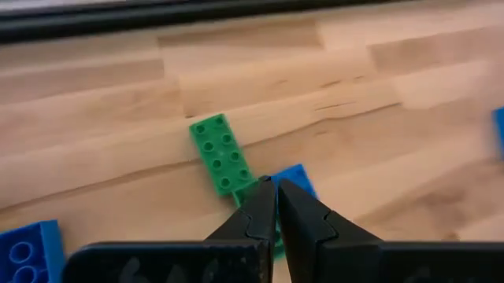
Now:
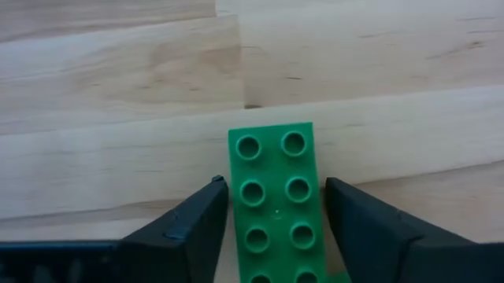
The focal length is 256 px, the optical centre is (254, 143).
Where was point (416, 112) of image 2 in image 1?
[263, 110]
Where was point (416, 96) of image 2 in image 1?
[263, 104]
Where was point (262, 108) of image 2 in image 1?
[194, 117]
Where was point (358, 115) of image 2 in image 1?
[239, 115]
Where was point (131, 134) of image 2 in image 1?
[127, 137]
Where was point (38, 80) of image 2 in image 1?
[68, 116]
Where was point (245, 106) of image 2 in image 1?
[185, 117]
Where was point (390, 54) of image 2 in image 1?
[248, 88]
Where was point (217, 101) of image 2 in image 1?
[171, 116]
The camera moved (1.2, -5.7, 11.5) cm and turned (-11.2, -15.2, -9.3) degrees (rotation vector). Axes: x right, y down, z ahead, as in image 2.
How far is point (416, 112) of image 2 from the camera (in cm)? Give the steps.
In image 1: (263, 110)
Lens distortion: small
Corrected for the turn = (263, 110) rotated by (11.2, 15.2, 9.3) degrees = (346, 62)
Disparity in x = 346 - 416 = -70 px
Pixels from centre = 346 - 254 = 92 px
Depth = (focal length * move right - pixels from centre * move ahead) / disparity = (256 * 1.2 - 92 * 11.5) / (-70) = (307.2 - 1058) / (-70) = -750.8 / (-70) = 10.7 cm
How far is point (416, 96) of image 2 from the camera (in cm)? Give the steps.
In image 1: (263, 104)
Lens distortion: small
Corrected for the turn = (263, 104) rotated by (11.2, 15.2, 9.3) degrees = (347, 55)
Disparity in x = 347 - 416 = -69 px
Pixels from centre = 347 - 254 = 93 px
Depth = (focal length * move right - pixels from centre * move ahead) / disparity = (256 * 1.2 - 93 * 11.5) / (-69) = (307.2 - 1069.5) / (-69) = -762.3 / (-69) = 11.0 cm
